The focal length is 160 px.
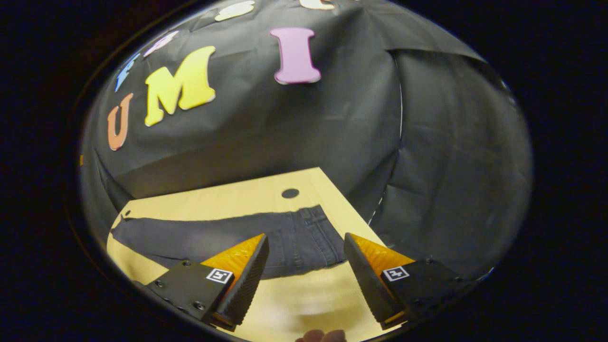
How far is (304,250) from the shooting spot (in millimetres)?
250

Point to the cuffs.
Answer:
[121,228]

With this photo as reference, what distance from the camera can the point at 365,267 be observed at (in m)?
0.078

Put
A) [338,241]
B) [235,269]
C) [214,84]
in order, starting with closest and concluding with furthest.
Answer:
[235,269], [338,241], [214,84]

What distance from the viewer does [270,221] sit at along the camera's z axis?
334 millimetres

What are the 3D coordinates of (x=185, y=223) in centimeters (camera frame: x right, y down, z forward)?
(-32.7, 15.2, 30.0)

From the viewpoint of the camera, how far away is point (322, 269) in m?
0.216

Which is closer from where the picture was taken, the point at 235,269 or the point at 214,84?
the point at 235,269

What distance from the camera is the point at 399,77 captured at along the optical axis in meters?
0.434

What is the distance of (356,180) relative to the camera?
639 millimetres

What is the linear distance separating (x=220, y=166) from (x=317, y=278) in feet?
1.647

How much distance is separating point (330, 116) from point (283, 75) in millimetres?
233

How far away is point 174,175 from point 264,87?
51.8 cm

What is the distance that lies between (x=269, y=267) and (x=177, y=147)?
0.539m

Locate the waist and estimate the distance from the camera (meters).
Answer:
(327, 235), 0.281 meters

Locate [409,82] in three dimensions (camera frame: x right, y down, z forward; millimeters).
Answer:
(437, -437, 406)

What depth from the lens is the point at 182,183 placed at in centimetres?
48.2

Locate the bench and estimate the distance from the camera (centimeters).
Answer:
(228, 202), 42.1 centimeters

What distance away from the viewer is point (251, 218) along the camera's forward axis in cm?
34.7

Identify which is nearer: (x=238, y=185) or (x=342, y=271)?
(x=342, y=271)
